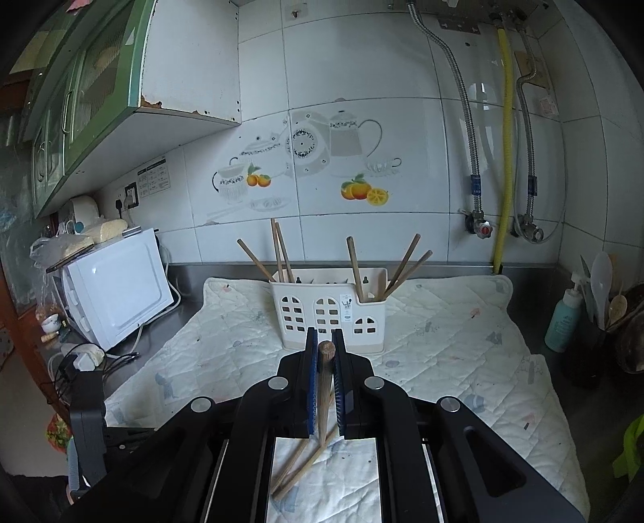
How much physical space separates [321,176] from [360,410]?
0.51 meters

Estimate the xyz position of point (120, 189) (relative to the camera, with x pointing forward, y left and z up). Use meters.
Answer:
(0.678, 0.769, 0.324)

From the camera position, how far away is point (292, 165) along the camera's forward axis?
0.51 meters

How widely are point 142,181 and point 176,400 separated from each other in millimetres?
712

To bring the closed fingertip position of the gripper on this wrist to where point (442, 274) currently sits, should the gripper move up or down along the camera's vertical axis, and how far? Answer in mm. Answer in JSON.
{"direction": "up", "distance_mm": 34}

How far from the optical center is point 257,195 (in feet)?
1.84

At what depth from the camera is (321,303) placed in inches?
15.74

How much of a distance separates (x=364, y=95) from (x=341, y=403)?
0.54 m

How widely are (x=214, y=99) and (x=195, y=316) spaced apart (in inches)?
21.28

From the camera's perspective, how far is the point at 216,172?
0.56 metres

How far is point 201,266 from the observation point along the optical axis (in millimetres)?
673

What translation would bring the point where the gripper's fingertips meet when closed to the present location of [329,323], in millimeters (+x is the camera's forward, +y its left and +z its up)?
(284, -13, -47)

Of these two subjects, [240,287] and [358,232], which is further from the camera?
[240,287]

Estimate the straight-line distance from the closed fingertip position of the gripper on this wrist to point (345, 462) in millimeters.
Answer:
220

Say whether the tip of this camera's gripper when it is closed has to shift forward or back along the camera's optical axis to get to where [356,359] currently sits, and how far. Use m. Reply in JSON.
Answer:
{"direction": "back", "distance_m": 0.033}

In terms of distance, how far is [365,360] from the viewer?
0.318 ft

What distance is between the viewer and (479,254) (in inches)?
18.77

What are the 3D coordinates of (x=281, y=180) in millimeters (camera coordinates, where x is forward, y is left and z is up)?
(533, 90, 213)

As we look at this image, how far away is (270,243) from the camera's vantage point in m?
0.60

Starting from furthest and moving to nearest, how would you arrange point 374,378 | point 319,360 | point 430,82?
point 430,82 → point 319,360 → point 374,378

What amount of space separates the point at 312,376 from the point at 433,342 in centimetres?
41.6

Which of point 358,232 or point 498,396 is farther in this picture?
point 358,232

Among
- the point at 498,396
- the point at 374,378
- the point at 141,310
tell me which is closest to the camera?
the point at 374,378

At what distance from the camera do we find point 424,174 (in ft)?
1.48

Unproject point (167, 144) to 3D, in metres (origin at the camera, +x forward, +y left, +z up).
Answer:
(0.494, 0.404, 0.342)

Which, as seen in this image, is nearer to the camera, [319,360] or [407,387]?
[319,360]

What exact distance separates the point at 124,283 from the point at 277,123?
0.56 meters
